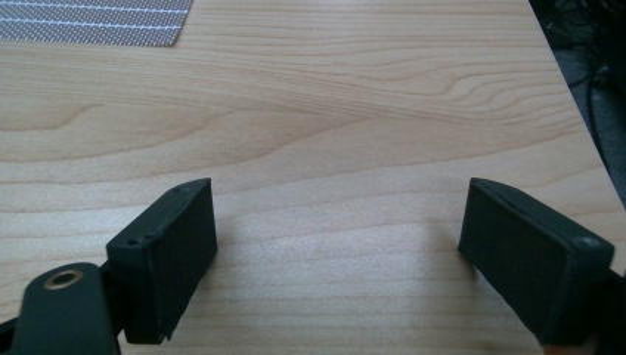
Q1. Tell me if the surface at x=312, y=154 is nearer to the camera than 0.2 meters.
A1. yes

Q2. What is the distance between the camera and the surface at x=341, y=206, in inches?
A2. 4.4 inches

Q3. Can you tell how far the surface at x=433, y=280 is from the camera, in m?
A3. 0.100 meters

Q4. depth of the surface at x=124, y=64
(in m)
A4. 0.141 meters

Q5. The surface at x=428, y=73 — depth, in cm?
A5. 14.3 centimeters

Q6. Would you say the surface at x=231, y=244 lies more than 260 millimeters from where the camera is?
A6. no

